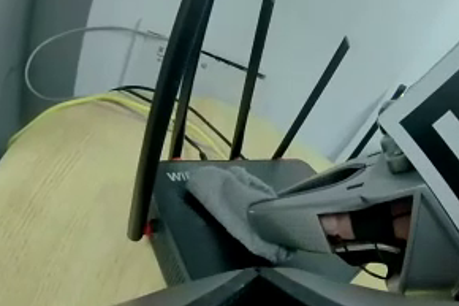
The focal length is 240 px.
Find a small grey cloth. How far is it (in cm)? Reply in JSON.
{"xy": [227, 191], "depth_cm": 19.3}
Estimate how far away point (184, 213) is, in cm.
18.2
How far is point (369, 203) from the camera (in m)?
0.10
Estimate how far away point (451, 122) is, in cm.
7.1
